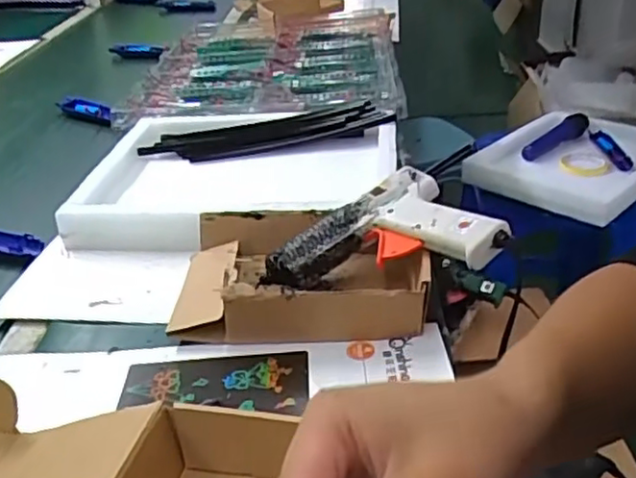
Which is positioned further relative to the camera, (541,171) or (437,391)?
(541,171)

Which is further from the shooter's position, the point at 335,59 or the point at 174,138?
the point at 335,59

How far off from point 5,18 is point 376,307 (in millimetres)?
1462

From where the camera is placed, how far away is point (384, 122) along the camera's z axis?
2.635 ft

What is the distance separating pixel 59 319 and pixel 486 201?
2.611ft

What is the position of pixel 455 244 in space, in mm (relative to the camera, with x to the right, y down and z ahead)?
(107, 4, 509)

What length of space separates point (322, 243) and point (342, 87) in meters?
0.471

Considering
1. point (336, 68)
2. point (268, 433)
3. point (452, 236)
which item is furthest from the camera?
point (336, 68)

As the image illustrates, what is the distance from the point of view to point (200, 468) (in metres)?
0.429

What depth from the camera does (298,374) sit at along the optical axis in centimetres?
50.6

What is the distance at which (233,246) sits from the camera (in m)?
0.618

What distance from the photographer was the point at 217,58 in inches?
44.78

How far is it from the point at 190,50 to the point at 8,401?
0.855 metres

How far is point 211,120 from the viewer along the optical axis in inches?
33.54

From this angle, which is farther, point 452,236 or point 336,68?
point 336,68

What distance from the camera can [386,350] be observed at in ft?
1.700

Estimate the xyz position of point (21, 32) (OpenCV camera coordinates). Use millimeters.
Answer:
(-734, -512, 1625)

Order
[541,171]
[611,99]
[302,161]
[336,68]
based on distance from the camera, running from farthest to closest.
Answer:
[611,99] > [541,171] > [336,68] > [302,161]

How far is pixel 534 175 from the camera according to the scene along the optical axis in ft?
3.743

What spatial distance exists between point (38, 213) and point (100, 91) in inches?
13.07

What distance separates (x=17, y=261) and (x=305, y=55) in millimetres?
610

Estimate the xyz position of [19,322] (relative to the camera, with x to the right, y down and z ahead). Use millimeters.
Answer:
(-264, 74, 582)

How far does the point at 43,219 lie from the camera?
1080mm
